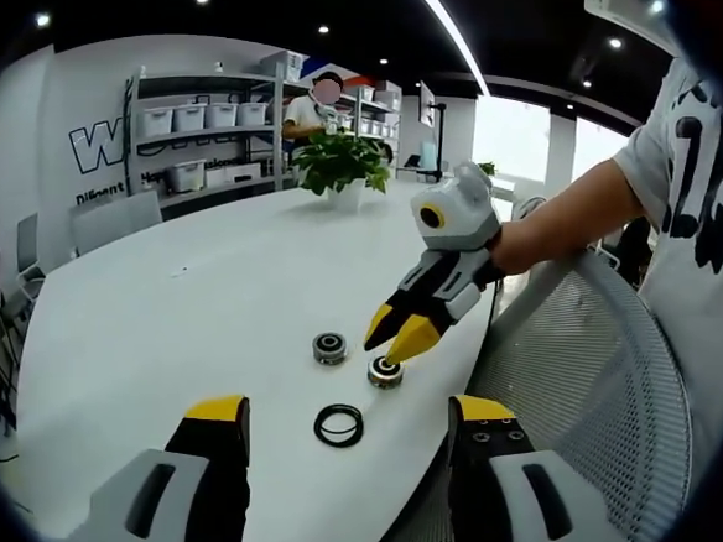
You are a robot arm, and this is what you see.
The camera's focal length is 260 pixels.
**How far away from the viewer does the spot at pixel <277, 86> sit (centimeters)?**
203.1cm or so.

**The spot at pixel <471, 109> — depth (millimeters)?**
4479mm, roughly.

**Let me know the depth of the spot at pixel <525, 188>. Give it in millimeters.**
Estimated at 4406mm.

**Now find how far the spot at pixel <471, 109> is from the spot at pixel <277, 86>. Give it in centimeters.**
431.1cm or so.

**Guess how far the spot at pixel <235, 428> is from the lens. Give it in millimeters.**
Roughly 75mm from the viewpoint.

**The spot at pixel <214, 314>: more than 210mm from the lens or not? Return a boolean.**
true

